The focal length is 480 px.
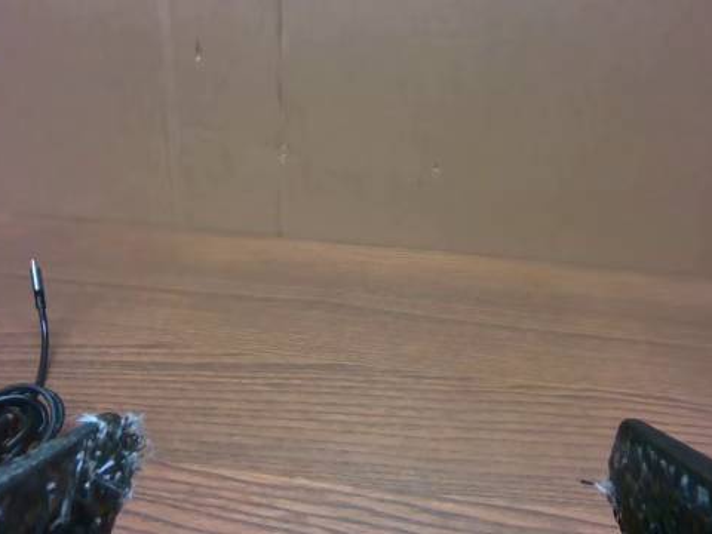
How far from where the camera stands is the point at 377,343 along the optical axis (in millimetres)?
442

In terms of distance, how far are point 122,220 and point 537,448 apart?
600 mm

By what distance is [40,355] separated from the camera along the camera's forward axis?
404mm

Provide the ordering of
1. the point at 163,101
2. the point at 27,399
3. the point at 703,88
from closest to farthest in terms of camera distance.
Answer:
the point at 27,399 < the point at 703,88 < the point at 163,101

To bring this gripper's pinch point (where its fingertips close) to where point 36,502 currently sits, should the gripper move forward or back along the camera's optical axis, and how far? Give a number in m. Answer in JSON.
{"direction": "back", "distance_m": 0.026}

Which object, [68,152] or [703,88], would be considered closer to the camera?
[703,88]

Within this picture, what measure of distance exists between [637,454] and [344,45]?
547 mm

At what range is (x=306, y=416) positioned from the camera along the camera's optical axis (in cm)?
35.6

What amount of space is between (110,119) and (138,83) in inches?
2.49

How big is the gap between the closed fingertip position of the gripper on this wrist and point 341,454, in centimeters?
24.8

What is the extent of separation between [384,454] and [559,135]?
1.395 ft

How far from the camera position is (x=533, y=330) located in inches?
18.51

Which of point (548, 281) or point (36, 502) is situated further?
point (548, 281)

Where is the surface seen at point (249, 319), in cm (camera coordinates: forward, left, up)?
(46.9, 10.1, -5.1)

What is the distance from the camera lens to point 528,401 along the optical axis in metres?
0.378

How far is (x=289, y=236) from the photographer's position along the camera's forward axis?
2.150 ft

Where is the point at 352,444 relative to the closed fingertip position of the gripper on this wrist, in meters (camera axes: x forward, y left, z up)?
(0.238, 0.007, -0.088)

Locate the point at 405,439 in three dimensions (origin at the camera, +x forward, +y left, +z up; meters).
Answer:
(0.337, -0.035, -0.121)

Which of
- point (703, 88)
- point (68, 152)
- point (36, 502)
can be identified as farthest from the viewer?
point (68, 152)

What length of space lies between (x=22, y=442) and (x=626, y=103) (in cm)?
63.1

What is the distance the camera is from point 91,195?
669 mm

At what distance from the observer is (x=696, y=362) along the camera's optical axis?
431 millimetres

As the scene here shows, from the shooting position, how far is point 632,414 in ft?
1.204

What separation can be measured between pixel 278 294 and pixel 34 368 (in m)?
0.218

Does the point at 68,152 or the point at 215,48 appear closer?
the point at 215,48

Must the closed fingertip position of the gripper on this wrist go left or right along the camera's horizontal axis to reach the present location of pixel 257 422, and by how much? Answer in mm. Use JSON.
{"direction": "left", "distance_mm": 75}

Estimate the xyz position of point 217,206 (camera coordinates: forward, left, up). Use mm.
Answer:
(652, 184, 80)
